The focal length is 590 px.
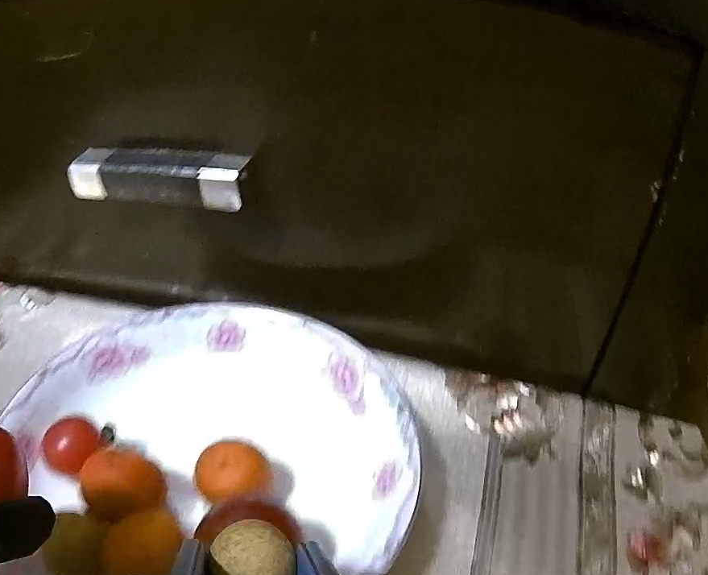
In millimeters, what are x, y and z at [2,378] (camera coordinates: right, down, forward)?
(-190, 43, 282)

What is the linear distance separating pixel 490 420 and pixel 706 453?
126mm

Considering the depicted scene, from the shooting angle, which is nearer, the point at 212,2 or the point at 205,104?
the point at 212,2

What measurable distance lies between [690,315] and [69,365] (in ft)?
0.966

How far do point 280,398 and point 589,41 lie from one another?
204mm

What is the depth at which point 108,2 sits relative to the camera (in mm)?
230

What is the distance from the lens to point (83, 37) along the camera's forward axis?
242mm

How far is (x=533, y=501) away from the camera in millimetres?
243

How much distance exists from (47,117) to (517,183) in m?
0.228

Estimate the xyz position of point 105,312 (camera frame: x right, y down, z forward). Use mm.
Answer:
(-141, 11, 322)

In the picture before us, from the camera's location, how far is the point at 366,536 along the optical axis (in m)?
0.202

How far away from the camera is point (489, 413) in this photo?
27.9 cm

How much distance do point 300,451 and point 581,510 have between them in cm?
13.0

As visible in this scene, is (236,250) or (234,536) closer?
(234,536)

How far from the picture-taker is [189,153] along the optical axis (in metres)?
0.267

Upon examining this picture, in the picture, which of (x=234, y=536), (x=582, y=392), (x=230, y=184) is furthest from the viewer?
(x=582, y=392)

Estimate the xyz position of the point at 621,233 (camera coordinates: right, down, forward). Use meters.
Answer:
(0.117, -0.028, 0.243)

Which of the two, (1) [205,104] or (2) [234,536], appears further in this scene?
(1) [205,104]

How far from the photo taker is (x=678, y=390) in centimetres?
27.9

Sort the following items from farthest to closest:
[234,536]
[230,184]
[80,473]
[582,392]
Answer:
[582,392]
[230,184]
[80,473]
[234,536]

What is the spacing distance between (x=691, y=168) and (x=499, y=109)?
83 millimetres

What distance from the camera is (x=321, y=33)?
8.92 inches

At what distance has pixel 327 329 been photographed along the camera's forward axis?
27.6 centimetres
